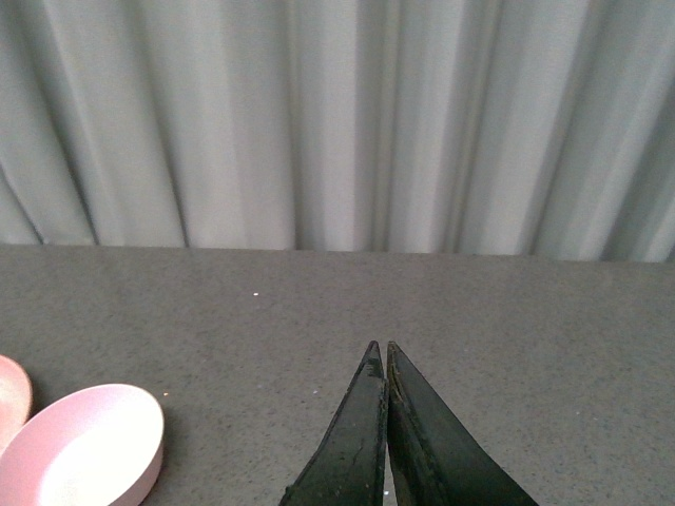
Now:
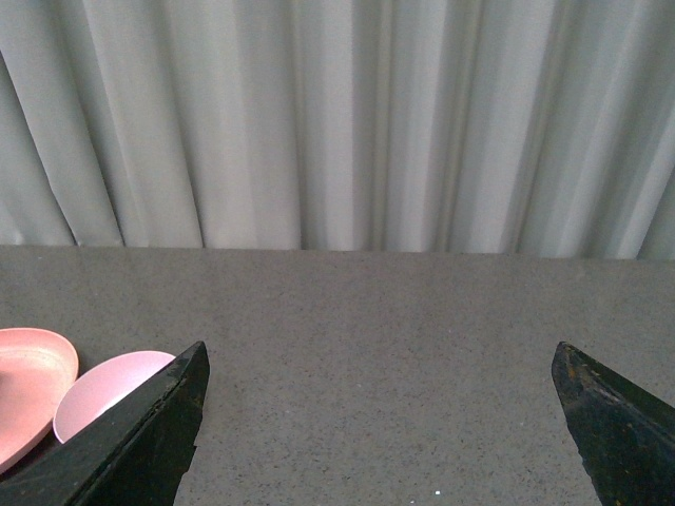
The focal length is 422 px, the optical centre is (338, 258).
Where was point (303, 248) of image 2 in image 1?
[297, 248]
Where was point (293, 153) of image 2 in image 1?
[287, 142]
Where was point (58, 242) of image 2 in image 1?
[21, 240]
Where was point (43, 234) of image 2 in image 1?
[3, 231]
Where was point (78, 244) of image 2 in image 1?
[44, 242]
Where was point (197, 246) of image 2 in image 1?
[179, 245]
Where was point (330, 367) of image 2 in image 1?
[330, 397]
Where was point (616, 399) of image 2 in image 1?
on the gripper
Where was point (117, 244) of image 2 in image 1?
[88, 242]
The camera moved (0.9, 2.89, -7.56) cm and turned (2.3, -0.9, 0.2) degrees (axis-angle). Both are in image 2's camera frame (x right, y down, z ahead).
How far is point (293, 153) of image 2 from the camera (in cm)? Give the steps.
In image 1: (287, 142)
Lens distortion: small
Corrected for the turn = (287, 142) rotated by (-2.3, 0.9, -0.2) degrees = (294, 160)
Shift in y = 160 - 153 = 7 px, too small to triangulate
Estimated depth ≈ 66.1 cm
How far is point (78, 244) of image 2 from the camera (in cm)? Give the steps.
In image 1: (44, 242)
Lens distortion: small
Corrected for the turn = (44, 242) rotated by (-2.3, 0.9, -0.2) degrees = (54, 260)
Shift in x = 54 - 78 = -24 px
Pixels from centre = 54 - 338 = -284 px
Depth = (focal length × move right - pixels from centre × move ahead) / shift = (422 × 0.9 - (-284) × (-7.56)) / (-24) = (379.8 - 2147.04) / (-24) = -1767.24 / (-24) = 73.6 cm
